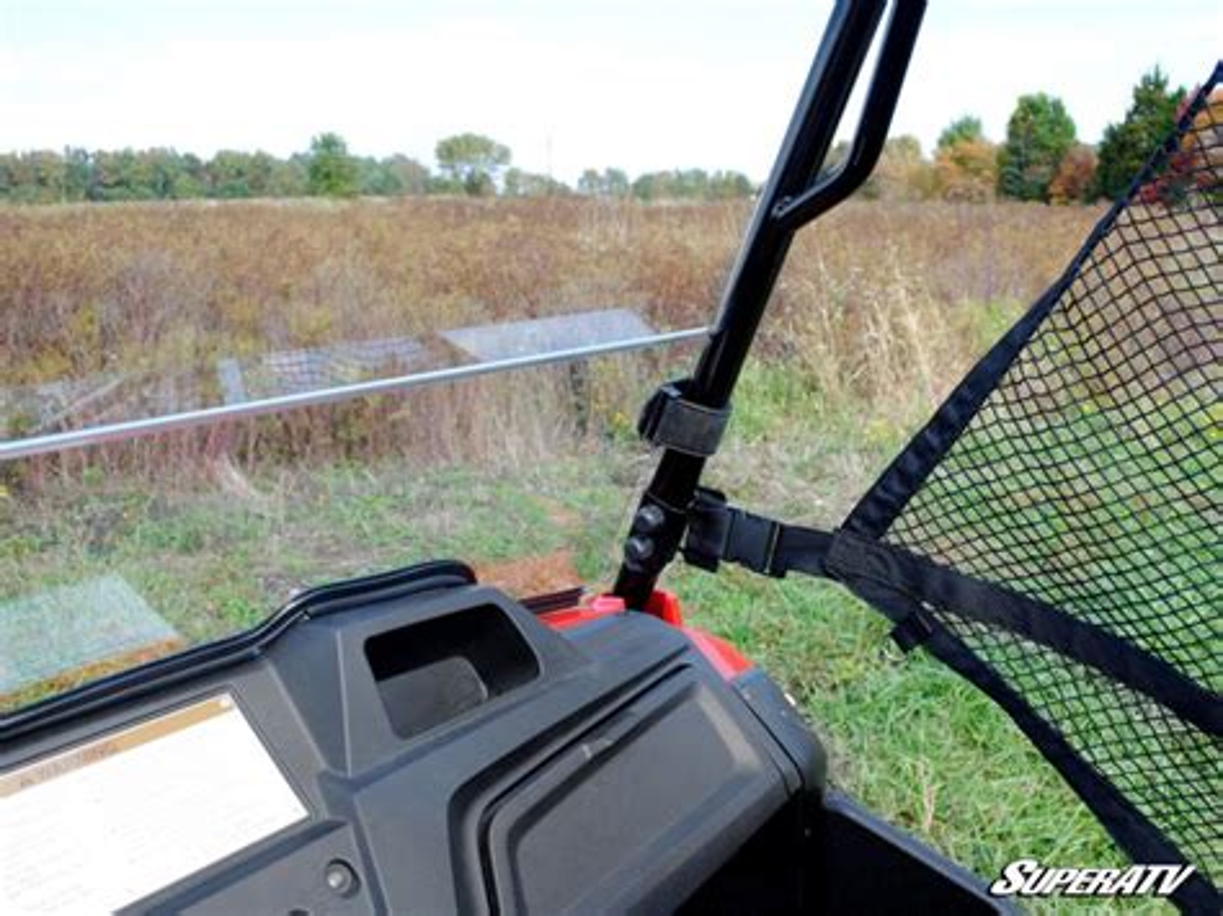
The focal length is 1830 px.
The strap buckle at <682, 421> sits 168.7 cm from the camera.
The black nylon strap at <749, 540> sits 169.7 cm from the camera.
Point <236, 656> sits 135.9 cm from the camera.
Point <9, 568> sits 161.1 cm from the camera.
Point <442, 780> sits 136.3 cm from the camera.
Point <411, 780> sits 134.9 cm from the camera.
